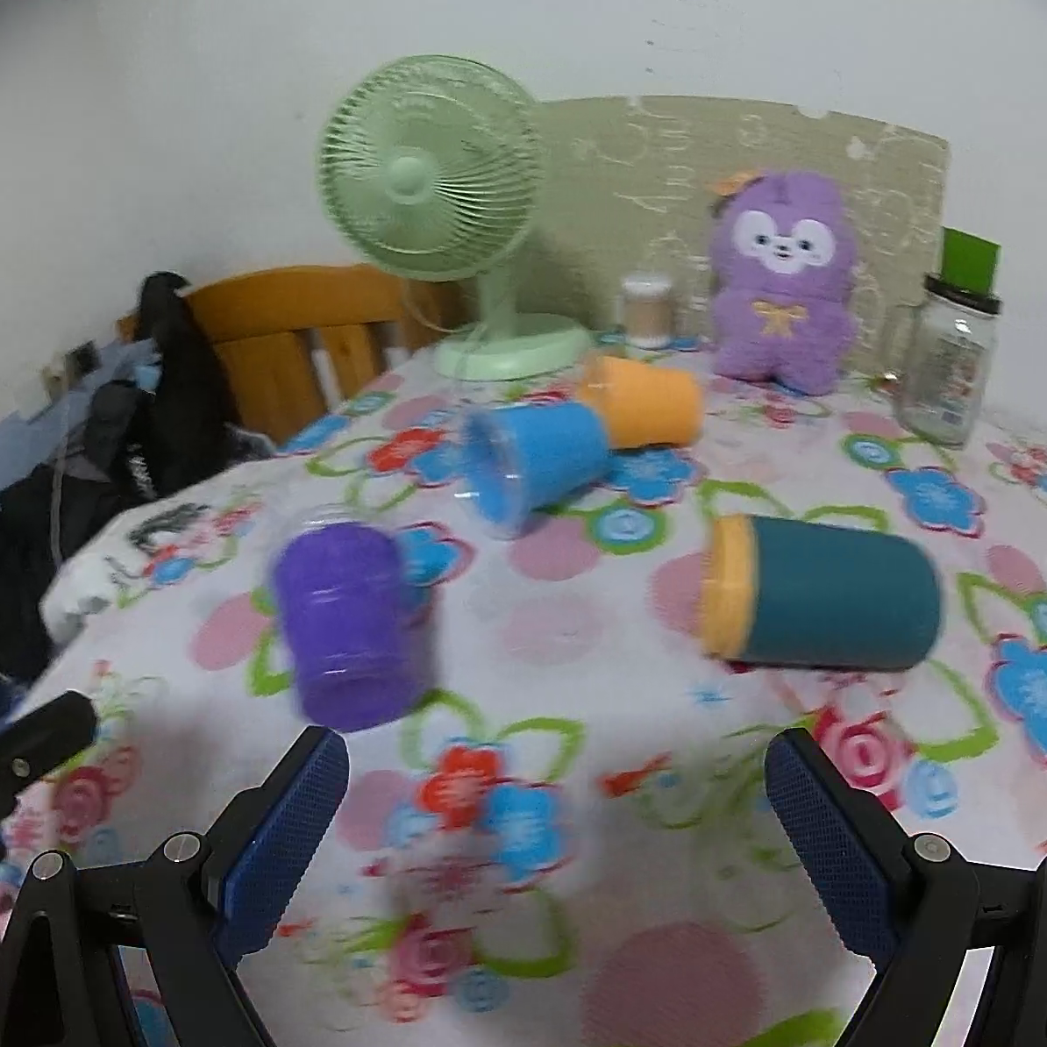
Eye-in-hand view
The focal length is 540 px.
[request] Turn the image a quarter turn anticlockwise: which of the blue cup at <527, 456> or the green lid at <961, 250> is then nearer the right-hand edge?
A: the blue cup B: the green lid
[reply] A
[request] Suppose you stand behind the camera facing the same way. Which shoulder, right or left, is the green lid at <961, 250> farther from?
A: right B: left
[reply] B
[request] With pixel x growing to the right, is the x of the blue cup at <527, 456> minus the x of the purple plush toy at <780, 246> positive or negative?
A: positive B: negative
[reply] B
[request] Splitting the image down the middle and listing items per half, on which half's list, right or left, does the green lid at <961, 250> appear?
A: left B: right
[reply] B
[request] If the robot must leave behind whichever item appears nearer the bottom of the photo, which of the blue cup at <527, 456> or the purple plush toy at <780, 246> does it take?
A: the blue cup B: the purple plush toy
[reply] B
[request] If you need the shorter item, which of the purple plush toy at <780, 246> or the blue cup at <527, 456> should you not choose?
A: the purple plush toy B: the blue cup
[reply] A
